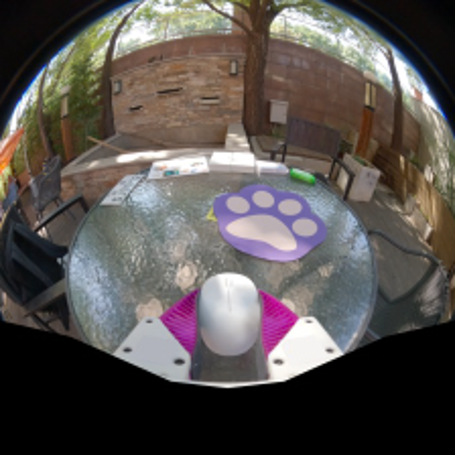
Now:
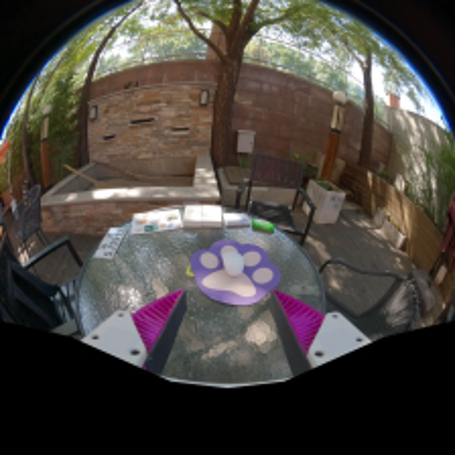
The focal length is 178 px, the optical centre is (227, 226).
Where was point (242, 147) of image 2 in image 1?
[276, 116]
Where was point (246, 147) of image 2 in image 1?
[280, 117]
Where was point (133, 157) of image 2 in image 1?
[161, 126]
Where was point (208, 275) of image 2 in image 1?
[235, 220]
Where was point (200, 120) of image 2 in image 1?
[230, 89]
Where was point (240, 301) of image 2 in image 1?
[276, 256]
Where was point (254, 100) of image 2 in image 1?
[286, 72]
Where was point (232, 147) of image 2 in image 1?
[265, 116]
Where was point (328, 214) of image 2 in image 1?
[362, 191]
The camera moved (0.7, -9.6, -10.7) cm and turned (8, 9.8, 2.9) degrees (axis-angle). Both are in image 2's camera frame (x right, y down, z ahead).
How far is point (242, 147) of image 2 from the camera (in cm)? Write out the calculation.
In image 1: (276, 116)
Lens distortion: too large to triangulate
Estimated depth ≈ 316.7 cm
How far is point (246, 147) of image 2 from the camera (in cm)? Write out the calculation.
In image 1: (280, 117)
Lens distortion: too large to triangulate
Estimated depth ≈ 317.9 cm
